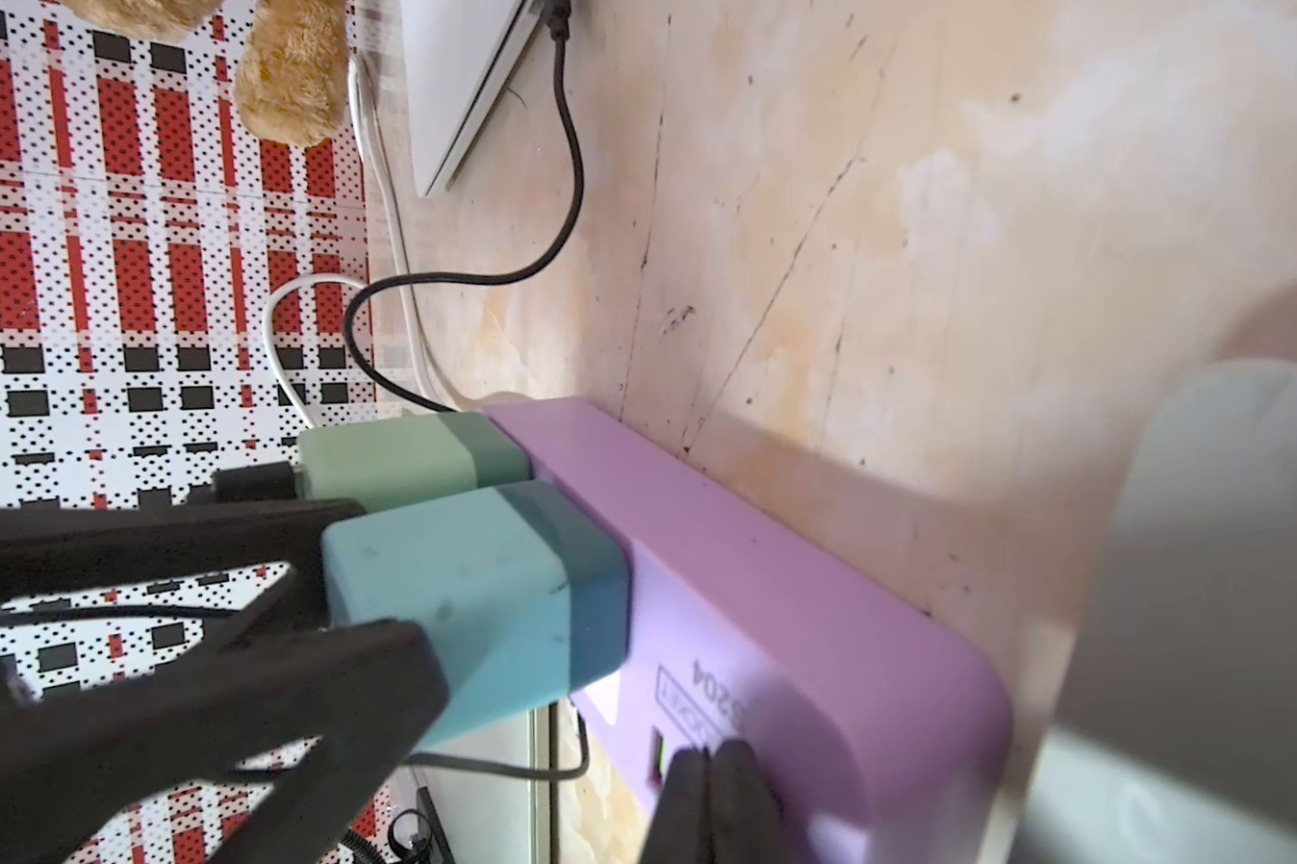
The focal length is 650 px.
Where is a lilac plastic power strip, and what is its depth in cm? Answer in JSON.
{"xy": [782, 655], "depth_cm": 9.2}
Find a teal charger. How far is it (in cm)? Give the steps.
Location: (494, 564)
Edges: (444, 497), (522, 710)
Size in pixels = sqrt((522 - 444)^2 + (710 - 497)^2) = 227 px
Real size: about 4.0 cm
Depth = focal length * real size / size in pixels = 650 * 4.0 / 227 = 11.5 cm
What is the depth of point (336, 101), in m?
0.456
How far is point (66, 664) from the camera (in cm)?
54.5
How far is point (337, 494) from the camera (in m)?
0.138
